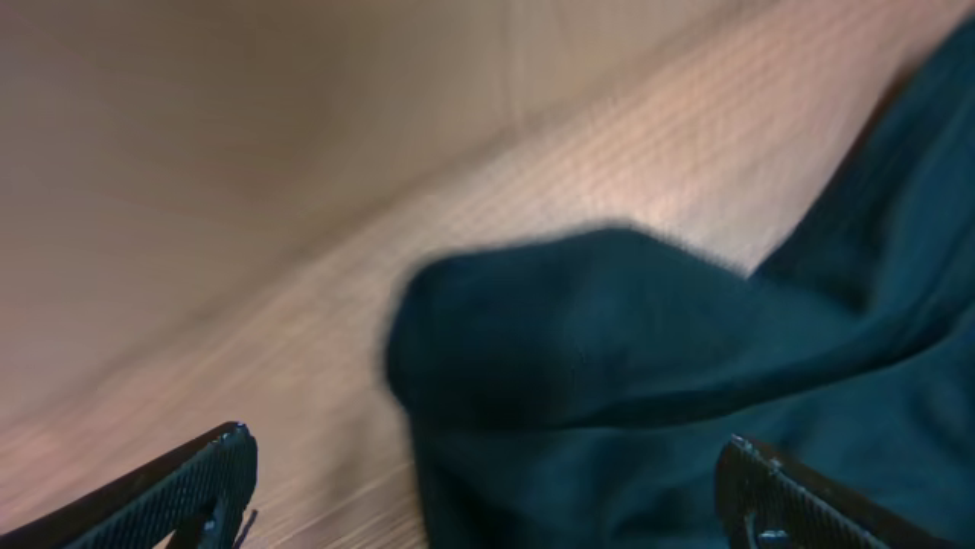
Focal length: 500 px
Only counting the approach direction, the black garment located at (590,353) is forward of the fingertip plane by 11 centimetres.
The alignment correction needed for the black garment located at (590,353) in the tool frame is 4 centimetres to the right and 5 centimetres down.
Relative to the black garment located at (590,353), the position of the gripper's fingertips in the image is lower.
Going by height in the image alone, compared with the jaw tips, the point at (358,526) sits lower.
